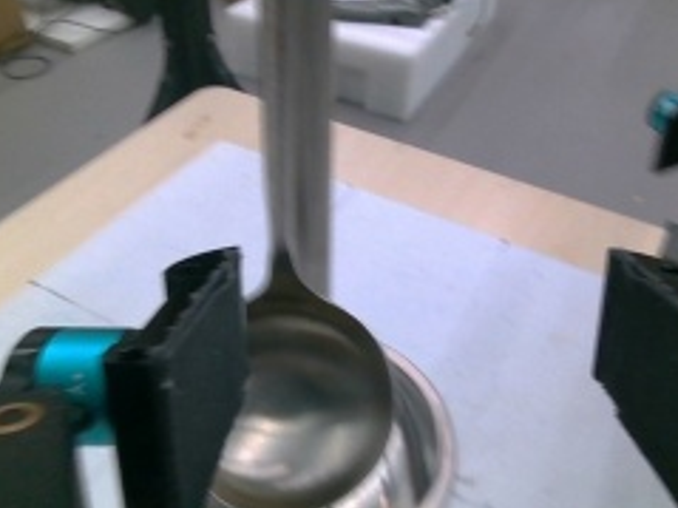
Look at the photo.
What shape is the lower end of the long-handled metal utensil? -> It is a rounded, hollow scoop.
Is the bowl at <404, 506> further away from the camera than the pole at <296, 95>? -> yes
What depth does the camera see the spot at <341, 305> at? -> around 40cm
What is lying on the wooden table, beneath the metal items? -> A white sheet covers much of the tabletop beneath the metal items.
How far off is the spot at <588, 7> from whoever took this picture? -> around 251cm
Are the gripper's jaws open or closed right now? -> They are open.
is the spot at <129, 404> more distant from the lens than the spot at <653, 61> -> no
